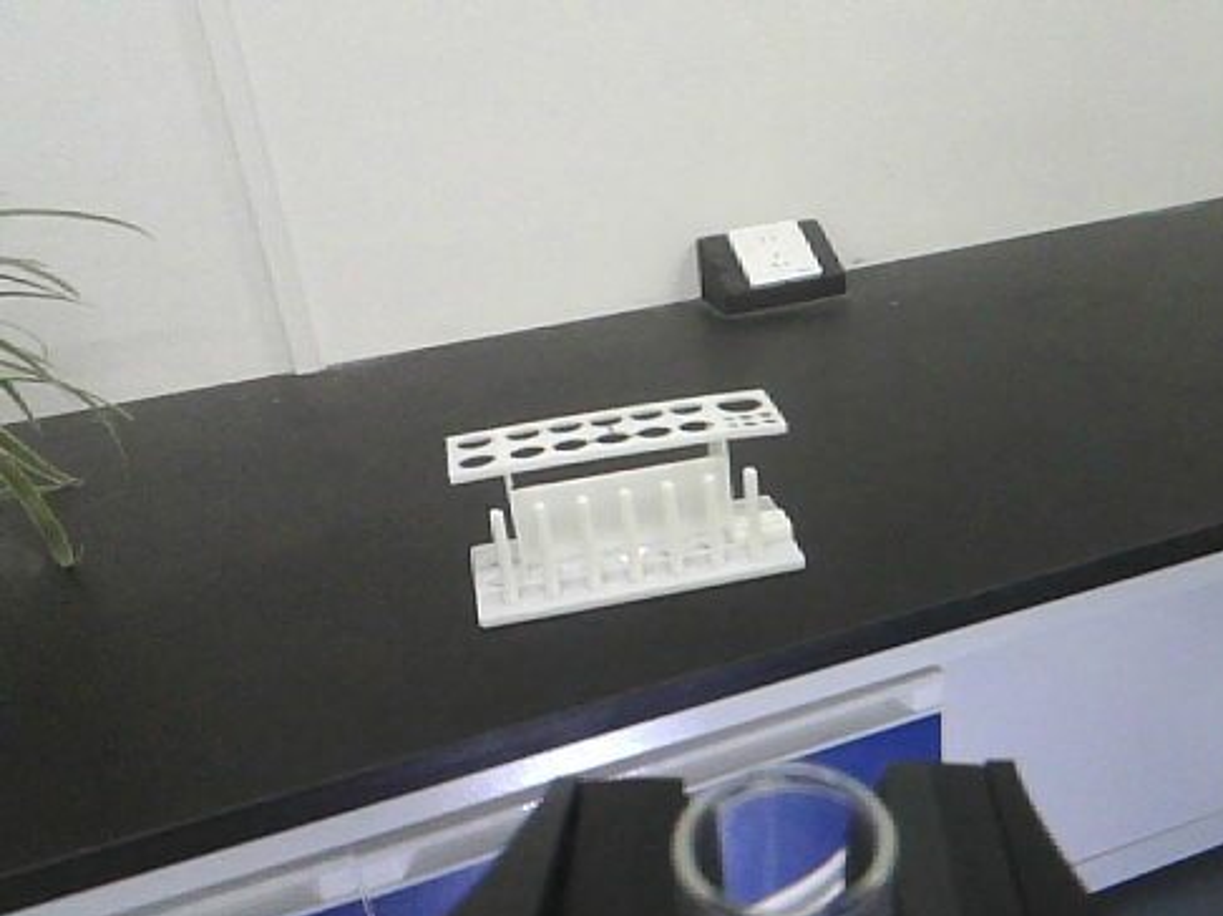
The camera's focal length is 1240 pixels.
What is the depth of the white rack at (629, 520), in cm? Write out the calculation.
True size ≈ 13.5 cm
Endpoints: (610, 407), (643, 598)
Size in pixels = √((643 - 610)² + (598 - 407)²) = 194 px
Depth = focal length · true size / size in pixels = 1240 · 13.5 / 194 = 86.3 cm
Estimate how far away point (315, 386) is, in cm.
121.4
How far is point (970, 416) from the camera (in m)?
1.036
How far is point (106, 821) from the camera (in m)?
0.643
